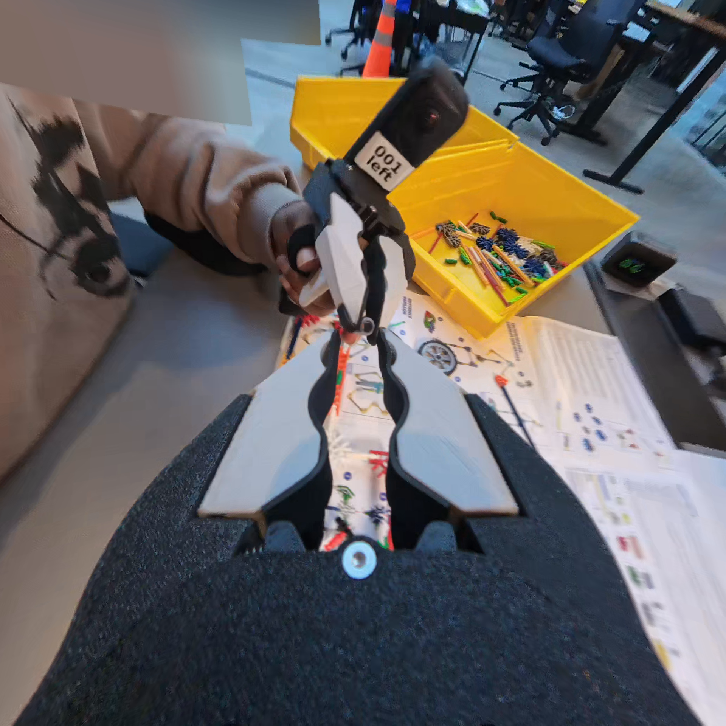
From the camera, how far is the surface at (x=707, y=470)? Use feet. approximately 1.1 feet
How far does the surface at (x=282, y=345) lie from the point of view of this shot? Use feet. approximately 1.0 feet
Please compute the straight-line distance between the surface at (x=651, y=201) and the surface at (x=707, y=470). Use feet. approximately 11.6 feet
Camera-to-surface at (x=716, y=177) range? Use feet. approximately 11.6 feet
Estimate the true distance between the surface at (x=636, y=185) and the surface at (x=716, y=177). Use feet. approximately 6.0 feet
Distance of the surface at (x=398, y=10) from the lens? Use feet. approximately 6.3 feet
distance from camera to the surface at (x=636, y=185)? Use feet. approximately 9.2 feet
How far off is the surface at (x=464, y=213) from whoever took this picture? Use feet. approximately 1.6 feet
